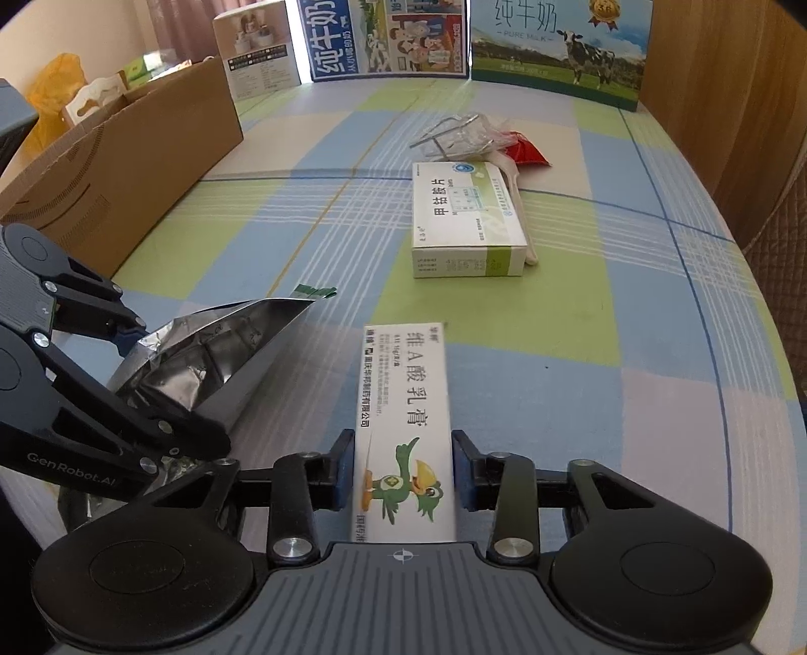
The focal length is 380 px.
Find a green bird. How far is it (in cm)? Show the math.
Pixel: (391, 489)
Opposite edges: (362, 508), (435, 474)
Size in the image = √((435 - 362)² + (508 - 474)²) = 81 px
True size ≈ 2.7 cm
Distance = focal length × true size / size in the image = 380 × 2.7 / 81 = 12.7 cm
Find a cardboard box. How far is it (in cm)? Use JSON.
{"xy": [96, 192], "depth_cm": 22.8}
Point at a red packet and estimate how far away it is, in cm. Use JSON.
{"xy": [522, 153], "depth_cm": 30.1}
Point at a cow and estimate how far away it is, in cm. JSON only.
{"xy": [581, 53], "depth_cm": 37.9}
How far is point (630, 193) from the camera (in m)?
0.288
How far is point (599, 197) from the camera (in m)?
0.284
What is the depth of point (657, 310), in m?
0.209
